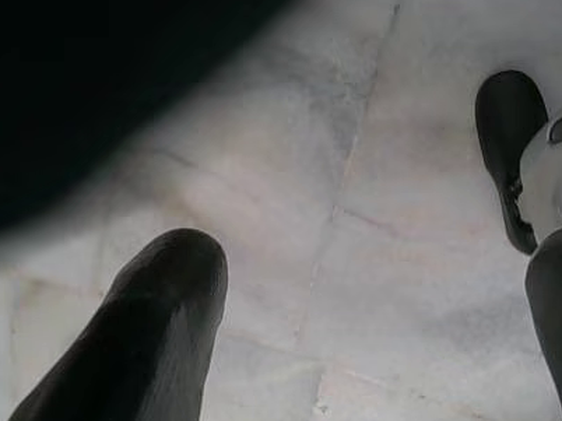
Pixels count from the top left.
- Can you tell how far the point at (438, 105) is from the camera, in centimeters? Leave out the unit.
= 57.7
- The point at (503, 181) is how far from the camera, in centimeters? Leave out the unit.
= 54.4
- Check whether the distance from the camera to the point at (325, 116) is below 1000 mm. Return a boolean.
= True
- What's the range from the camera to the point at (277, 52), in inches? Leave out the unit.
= 23.8
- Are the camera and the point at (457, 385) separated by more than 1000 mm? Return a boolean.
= False
